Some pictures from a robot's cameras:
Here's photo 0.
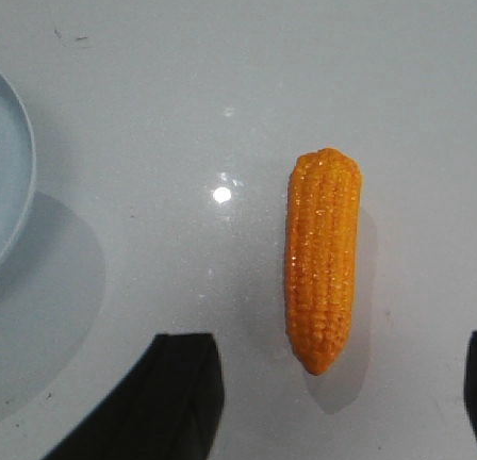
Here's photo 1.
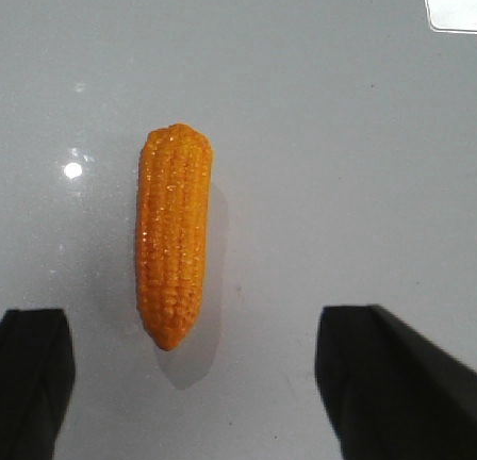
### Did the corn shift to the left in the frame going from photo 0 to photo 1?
yes

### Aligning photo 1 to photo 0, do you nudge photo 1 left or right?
right

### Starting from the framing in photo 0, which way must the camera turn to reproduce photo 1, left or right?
right

